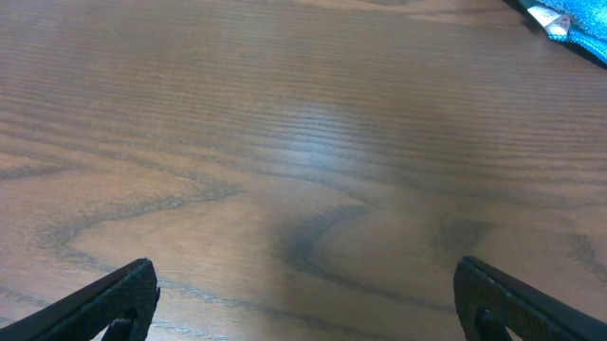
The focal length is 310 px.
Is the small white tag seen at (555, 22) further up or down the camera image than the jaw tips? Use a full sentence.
The small white tag seen at (555, 22) is further up in the camera image.
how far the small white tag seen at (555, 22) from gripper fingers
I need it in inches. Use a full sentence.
From the fingertips, the distance to the small white tag seen at (555, 22) comes to 11.8 inches.
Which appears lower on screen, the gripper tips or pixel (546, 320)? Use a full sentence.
Pixel (546, 320) is lower in the photo.
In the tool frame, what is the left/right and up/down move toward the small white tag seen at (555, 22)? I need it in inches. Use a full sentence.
The sideways and vertical offset from the gripper's axis to the small white tag seen at (555, 22) is 8.1 inches right and 3.0 inches up.
